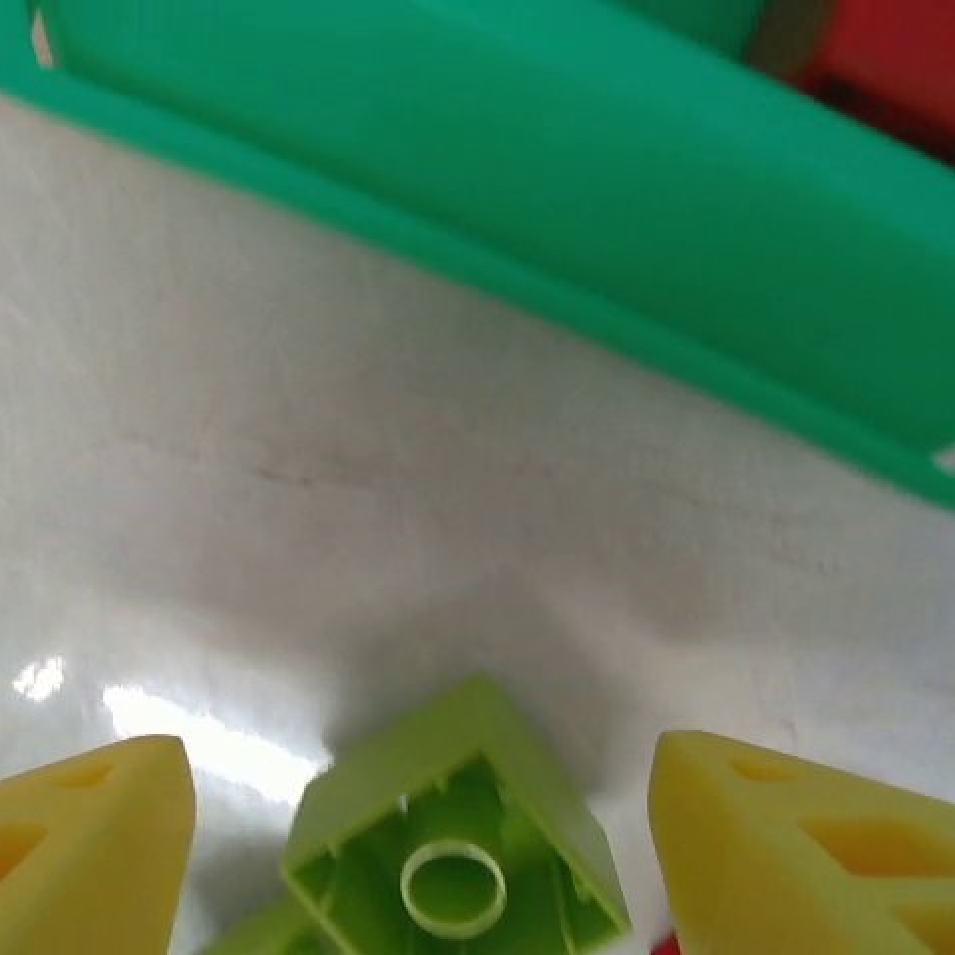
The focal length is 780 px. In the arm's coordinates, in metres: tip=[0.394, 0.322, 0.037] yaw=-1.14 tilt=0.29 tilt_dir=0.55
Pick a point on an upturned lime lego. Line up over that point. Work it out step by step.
Upturned lime lego: at (458, 856)
Spot straight below the gripper: (420, 754)
Offset right in the picture ≈ 0.005 m
Offset up in the picture ≈ -0.012 m
Picture right, in the arm's axes = (cos(yaw), sin(yaw)) = (cos(-1.14), sin(-1.14)) = (0.418, -0.909)
Picture up, in the arm's axes = (-sin(yaw), cos(yaw)) = (0.909, 0.418)
Move = offset right × picture right + offset up × picture up = 0.005 × (0.418, -0.909) + (-0.012) × (0.909, 0.418) = (-0.009, -0.010) m
Target = tip + move = (0.394, 0.322) + (-0.009, -0.010) = (0.385, 0.312) m
Length of the move = √((-0.009)² + (-0.010)²) = 0.013 m
Lined up already (within 0.02 m)? 0.013 < 0.02, so yes
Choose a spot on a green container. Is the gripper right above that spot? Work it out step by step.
Green container: at (575, 180)
Spot straight below the gripper: (420, 754)
Offset right in the picture ≈ 0.013 m
Offset up in the picture ≈ 0.062 m
Picture right, in the arm's axes = (cos(yaw), sin(yaw)) = (cos(-1.14), sin(-1.14)) = (0.418, -0.909)
Picture up, in the arm's axes = (-sin(yaw), cos(yaw)) = (0.909, 0.418)
Move = offset right × picture right + offset up × picture up = 0.013 × (0.418, -0.909) + 0.062 × (0.909, 0.418) = (0.062, 0.014) m
Target = tip + move = (0.394, 0.322) + (0.062, 0.014) = (0.456, 0.336) m
Length of the move = √(0.062² + 0.014²) = 0.064 m
Lined up (within 0.02 m)? 0.064 ≥ 0.02, so no
